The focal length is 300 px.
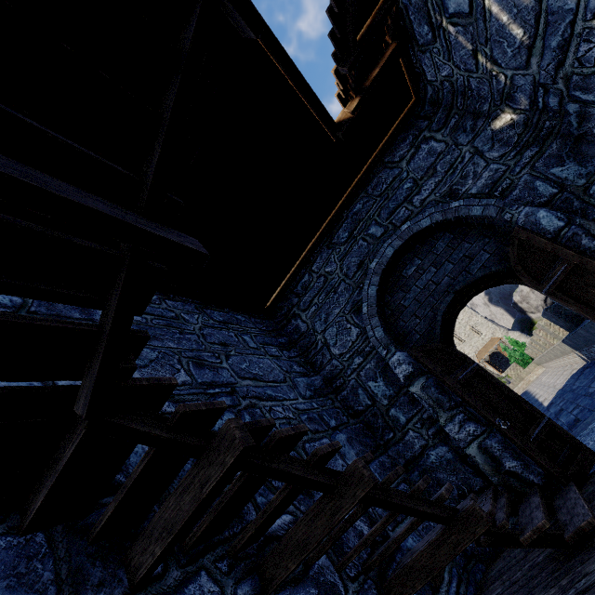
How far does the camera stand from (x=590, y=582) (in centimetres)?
239

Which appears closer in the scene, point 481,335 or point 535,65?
point 535,65

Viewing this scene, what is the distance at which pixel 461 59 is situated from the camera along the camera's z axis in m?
4.84

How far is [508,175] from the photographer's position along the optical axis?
5125mm

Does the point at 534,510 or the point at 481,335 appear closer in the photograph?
the point at 534,510

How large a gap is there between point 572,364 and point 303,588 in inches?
688

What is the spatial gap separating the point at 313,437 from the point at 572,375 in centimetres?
1291

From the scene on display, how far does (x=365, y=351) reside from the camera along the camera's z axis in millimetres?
5914

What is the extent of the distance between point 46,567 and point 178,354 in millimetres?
2515

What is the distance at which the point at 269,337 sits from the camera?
6.58m

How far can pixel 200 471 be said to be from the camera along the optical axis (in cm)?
171

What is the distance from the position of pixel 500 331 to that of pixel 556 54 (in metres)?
63.3

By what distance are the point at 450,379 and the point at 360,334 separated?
1825 millimetres

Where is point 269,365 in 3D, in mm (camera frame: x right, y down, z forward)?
(-519, 1252, 5449)

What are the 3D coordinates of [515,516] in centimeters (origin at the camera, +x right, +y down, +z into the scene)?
(306, 307, 417)

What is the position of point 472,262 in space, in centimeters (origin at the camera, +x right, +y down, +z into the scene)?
(325, -65, 551)

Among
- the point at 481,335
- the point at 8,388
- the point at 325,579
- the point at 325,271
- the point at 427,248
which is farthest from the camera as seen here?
the point at 481,335

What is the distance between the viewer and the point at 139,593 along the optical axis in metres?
1.86

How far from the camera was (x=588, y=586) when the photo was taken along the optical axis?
2379 mm

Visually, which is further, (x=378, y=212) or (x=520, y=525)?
(x=378, y=212)

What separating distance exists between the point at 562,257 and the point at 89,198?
5.65 meters

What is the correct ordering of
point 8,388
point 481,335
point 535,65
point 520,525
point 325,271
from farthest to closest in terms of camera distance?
point 481,335 > point 325,271 > point 535,65 > point 520,525 > point 8,388

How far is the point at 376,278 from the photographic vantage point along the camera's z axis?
601 cm
